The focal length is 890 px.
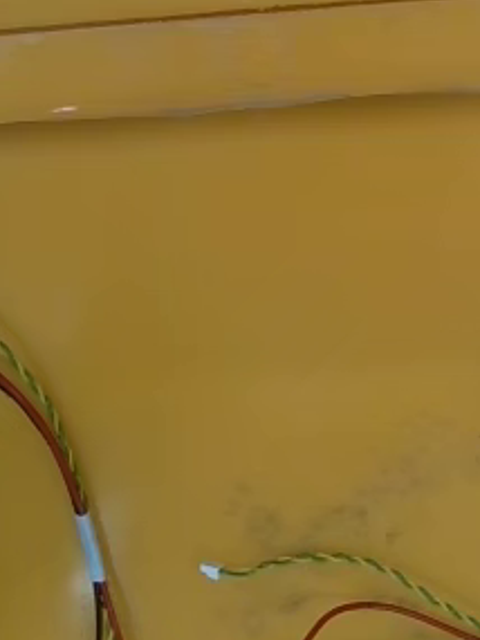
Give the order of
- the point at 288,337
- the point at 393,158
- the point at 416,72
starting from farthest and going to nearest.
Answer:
the point at 288,337 → the point at 393,158 → the point at 416,72

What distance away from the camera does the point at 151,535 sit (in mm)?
267

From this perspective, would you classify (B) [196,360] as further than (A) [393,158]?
Yes

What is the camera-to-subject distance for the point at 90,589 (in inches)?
10.92

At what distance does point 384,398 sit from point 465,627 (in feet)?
0.265

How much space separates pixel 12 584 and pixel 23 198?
0.402ft

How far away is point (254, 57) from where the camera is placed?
0.146 m

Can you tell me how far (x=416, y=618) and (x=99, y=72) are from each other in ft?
0.630

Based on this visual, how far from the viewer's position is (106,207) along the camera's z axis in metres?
0.228

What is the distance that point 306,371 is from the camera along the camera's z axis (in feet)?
0.789

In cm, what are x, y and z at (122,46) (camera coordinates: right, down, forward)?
(-2.0, -4.6, 14.9)

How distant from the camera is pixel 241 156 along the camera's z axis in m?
0.219

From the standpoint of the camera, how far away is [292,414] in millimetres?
246

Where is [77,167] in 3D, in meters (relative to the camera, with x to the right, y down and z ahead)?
(-0.041, -0.039, 0.225)

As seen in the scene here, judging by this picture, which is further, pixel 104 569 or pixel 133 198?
pixel 104 569

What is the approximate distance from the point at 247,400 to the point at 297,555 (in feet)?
0.171

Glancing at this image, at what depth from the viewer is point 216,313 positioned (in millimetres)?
236

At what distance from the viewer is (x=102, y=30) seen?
14.8cm

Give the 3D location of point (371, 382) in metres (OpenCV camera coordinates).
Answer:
(0.036, 0.017, 0.239)

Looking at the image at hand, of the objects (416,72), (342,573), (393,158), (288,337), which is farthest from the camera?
(342,573)

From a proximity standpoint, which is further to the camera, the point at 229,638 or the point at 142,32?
the point at 229,638

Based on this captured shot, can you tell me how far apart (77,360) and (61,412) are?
0.056ft

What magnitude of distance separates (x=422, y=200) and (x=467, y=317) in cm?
3.4
